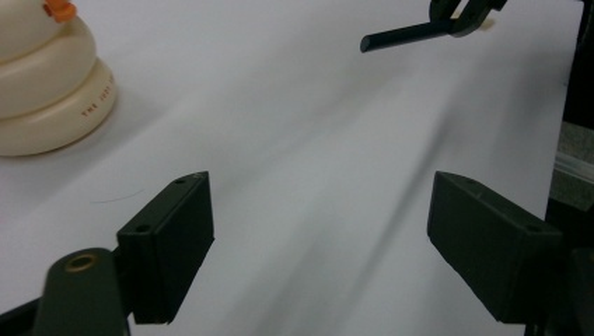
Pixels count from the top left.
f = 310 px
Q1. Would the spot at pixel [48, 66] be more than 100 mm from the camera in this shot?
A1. Yes

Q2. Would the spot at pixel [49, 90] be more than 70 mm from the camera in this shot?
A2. Yes

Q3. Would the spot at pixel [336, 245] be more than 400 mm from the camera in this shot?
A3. No

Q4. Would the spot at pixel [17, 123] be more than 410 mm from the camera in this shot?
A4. No

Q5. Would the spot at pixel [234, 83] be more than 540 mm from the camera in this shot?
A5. No

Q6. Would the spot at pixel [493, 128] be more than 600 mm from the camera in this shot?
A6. No

